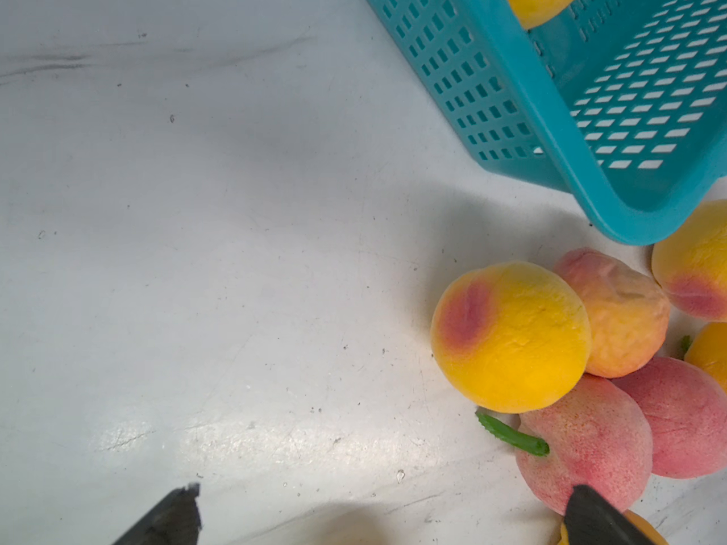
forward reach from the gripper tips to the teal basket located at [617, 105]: 7 inches.
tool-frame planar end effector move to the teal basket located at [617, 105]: Right: 5 inches, up: 3 inches.
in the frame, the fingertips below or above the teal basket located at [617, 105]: Below.
